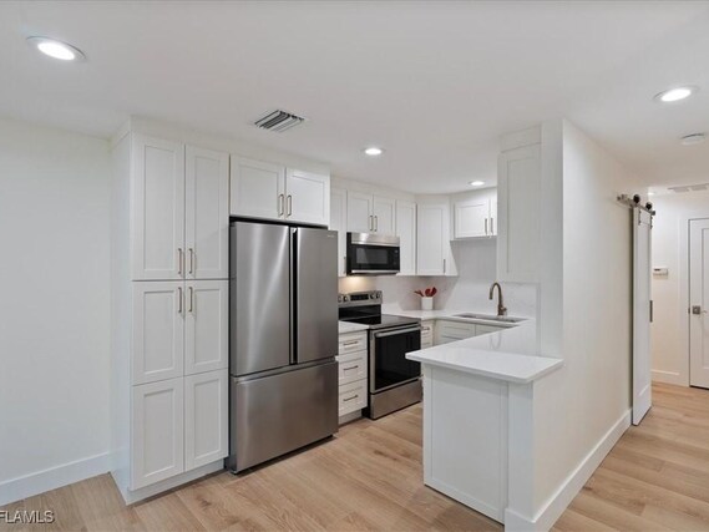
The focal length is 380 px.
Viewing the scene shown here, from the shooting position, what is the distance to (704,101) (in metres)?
2.01

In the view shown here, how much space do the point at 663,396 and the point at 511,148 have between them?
368cm

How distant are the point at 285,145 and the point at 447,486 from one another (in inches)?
101

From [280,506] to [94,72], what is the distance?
8.31 ft

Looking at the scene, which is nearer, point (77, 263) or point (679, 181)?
point (77, 263)

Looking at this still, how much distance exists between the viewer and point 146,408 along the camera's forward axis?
2.40 meters

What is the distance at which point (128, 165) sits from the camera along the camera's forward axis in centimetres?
238

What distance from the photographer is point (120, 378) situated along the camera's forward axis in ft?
8.33

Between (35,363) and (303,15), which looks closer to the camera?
(303,15)

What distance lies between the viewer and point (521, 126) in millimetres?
2383

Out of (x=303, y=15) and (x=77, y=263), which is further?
(x=77, y=263)

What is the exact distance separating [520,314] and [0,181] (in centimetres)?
476

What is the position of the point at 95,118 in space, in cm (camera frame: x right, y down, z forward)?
(-158, -90, 238)

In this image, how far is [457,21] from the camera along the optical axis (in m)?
1.38

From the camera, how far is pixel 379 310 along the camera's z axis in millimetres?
4524

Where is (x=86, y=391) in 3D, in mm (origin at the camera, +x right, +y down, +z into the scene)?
(-1841, 866, 2688)

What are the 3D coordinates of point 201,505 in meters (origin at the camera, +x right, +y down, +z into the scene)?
(-0.94, 1.47, 2.37)

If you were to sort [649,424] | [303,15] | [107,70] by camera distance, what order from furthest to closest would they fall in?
1. [649,424]
2. [107,70]
3. [303,15]

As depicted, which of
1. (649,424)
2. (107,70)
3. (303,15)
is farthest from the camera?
(649,424)

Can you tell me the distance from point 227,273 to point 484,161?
7.45 ft

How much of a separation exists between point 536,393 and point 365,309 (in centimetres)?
254

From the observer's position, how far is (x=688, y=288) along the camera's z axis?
4.40 metres

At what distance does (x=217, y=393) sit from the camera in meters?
2.70
